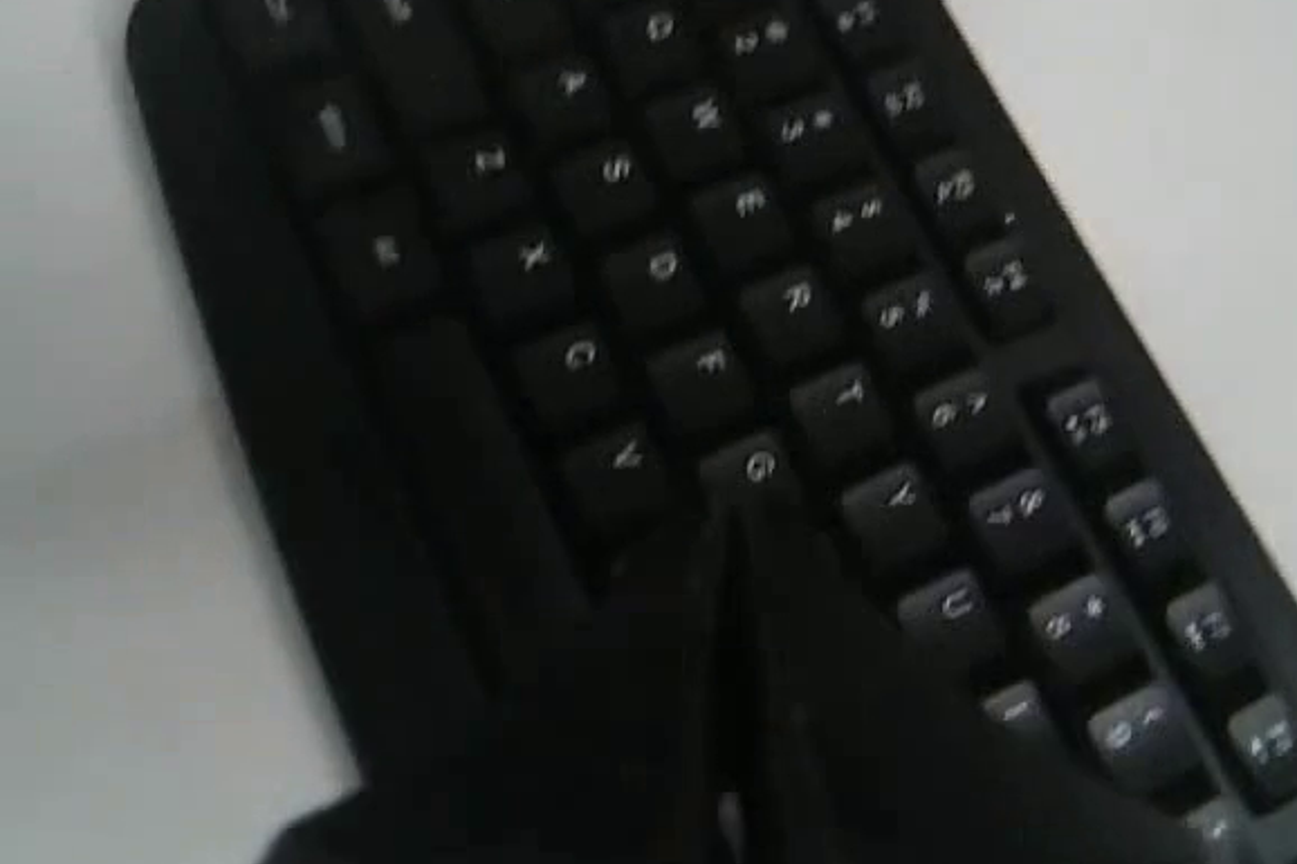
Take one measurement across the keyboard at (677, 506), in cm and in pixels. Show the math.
Physical span: about 14.3 cm
Opposite edges: (337, 706), (1092, 263)
Span in the image = sqrt((1092 - 337)^2 + (706 - 263)^2) = 875 px
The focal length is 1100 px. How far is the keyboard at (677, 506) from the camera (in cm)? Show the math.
Depth = focal length * physical span / span in the image = 1100 * 14.3 / 875 = 18.0 cm
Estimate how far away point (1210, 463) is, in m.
0.189
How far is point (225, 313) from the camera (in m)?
0.177
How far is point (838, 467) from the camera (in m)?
0.178
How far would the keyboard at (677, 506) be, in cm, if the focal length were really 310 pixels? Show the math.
Depth = focal length * physical span / span in the image = 310 * 14.3 / 875 = 5.1 cm
